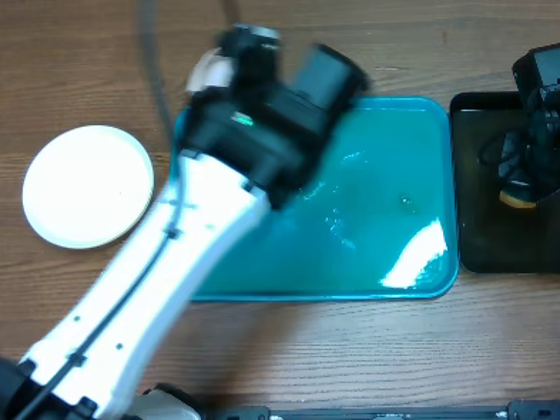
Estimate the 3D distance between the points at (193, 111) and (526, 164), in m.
0.396
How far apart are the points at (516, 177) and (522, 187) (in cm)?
1.4
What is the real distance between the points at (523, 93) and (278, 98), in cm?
31.6
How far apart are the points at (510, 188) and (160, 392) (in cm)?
45.7
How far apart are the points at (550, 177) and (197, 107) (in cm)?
40.3
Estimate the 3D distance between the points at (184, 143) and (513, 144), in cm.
40.2
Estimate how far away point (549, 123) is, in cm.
61.4
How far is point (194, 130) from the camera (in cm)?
59.4
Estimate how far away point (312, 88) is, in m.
0.523
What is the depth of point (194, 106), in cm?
58.6
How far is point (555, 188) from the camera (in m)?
0.768
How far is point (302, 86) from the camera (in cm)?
52.5
